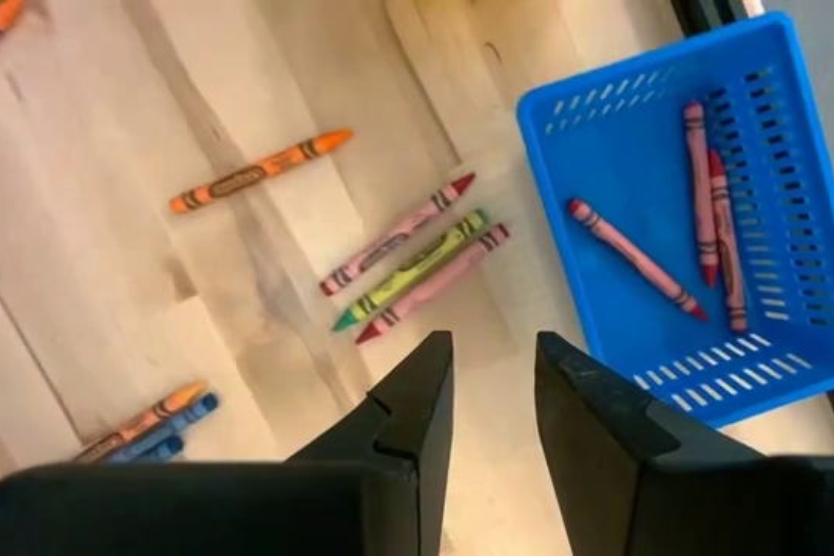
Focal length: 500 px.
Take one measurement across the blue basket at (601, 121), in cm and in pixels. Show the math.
True size ≈ 14.9 cm
Edge pixels: (648, 53), (762, 409)
Apparent size = √((762 - 648)² + (409 - 53)²) = 374 px
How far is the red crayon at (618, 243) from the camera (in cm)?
25.3
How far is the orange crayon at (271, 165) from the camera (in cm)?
23.9
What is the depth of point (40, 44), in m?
0.233
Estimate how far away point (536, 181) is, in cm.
19.5
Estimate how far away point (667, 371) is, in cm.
24.8
